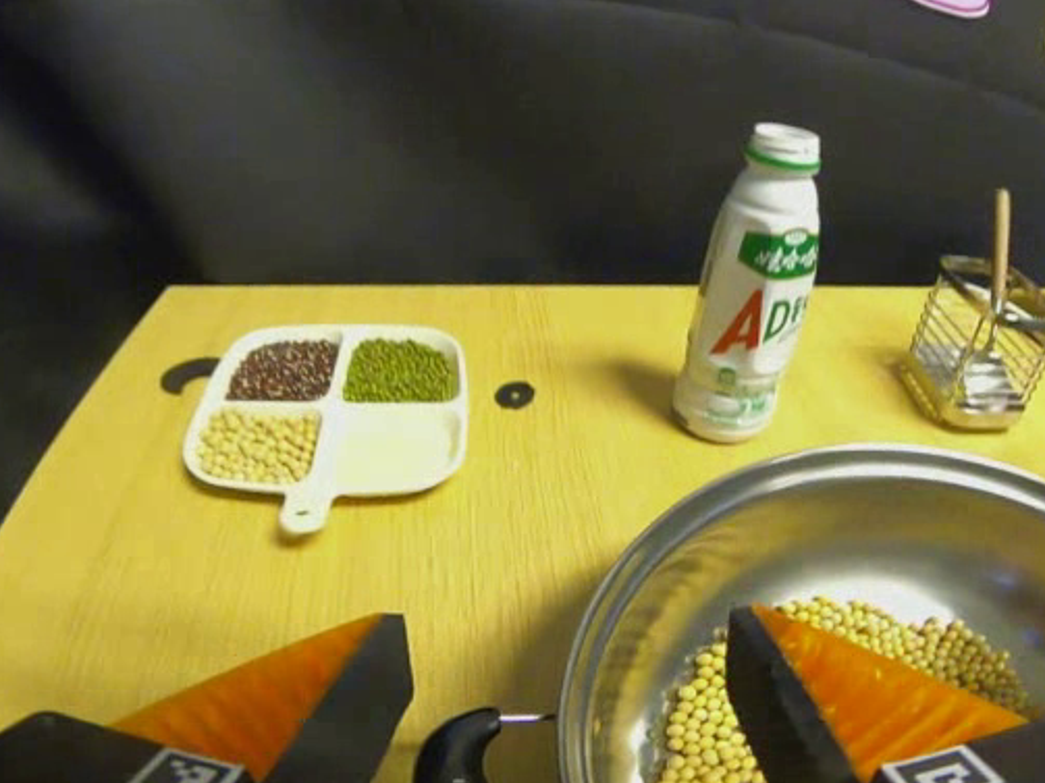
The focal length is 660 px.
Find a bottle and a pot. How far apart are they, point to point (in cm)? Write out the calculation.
Bottle: pixel (759, 268), depth ~ 32.7 cm
Pot: pixel (925, 532), depth ~ 26.6 cm
Gap across the image ~ 16.0 cm
Depth gap = 32.7 - 26.6 = 6.1 cm
Distance = sqrt(gap across the image**2 + depth gap**2) = sqrt(16.0**2 + 6.1**2) = 17.1 cm
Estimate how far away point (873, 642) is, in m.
0.242
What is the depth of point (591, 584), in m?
0.282
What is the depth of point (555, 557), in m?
0.295
